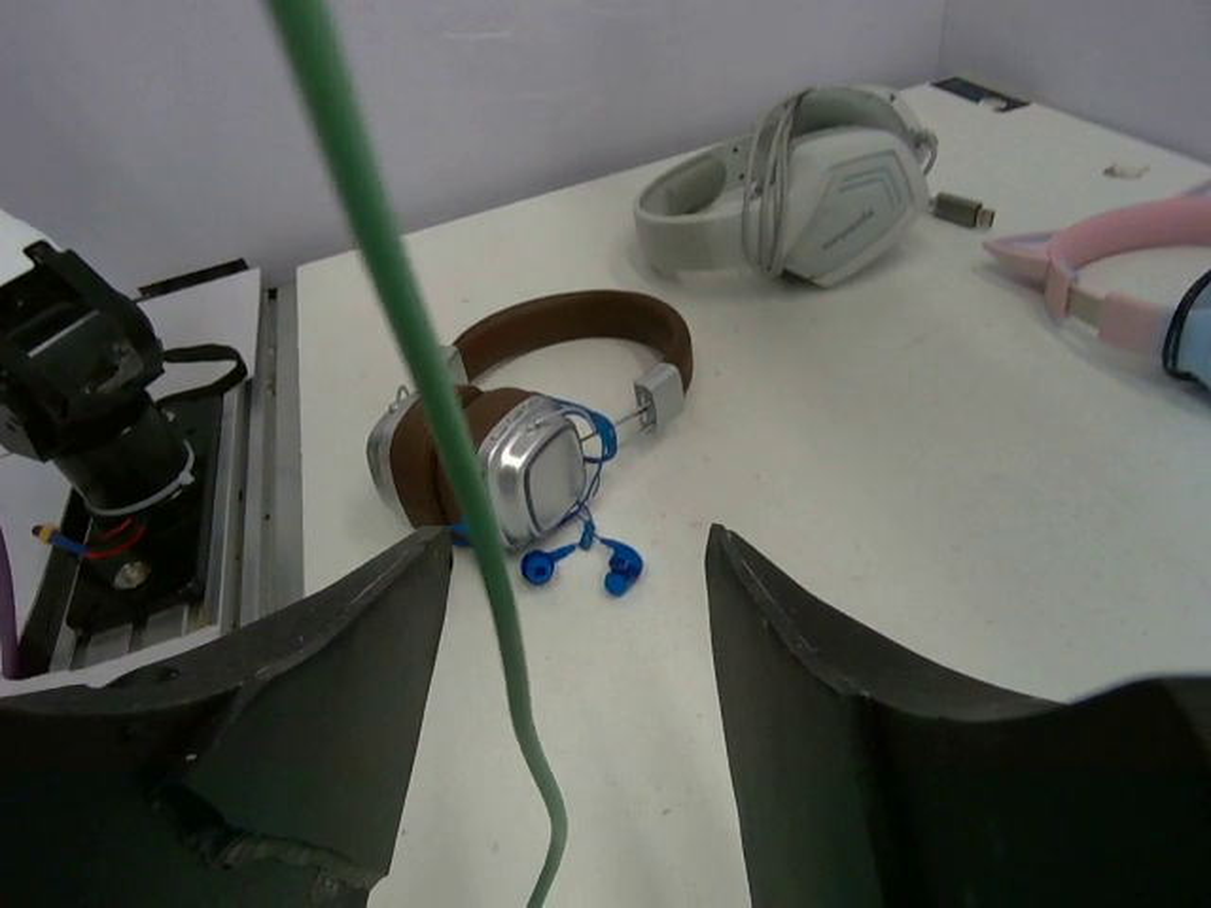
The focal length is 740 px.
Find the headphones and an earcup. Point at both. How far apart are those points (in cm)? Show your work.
Headphones: at (808, 197), depth ≈ 46.9 cm
Earcup: at (413, 449), depth ≈ 35.3 cm
Offset across the image ≈ 27.4 cm
Depth offset = 46.9 − 35.3 = 11.6 cm
Total distance = √(offset across the image² + depth offset²) = √(27.4² + 11.6²) = 29.8 cm
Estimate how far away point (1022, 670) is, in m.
0.298
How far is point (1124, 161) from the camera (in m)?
0.585
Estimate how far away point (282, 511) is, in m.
0.450
